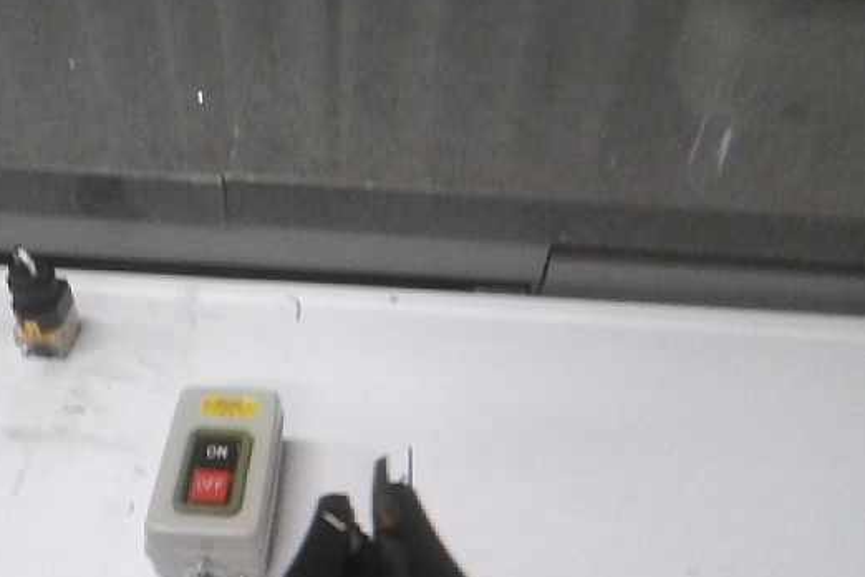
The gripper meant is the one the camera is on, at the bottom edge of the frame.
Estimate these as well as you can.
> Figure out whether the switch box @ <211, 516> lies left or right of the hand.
Left, that's it.
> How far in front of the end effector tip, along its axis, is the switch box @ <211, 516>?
It's 23.5cm.
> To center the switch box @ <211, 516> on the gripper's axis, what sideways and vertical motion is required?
Shift 7.3cm to the left and 14.8cm down.
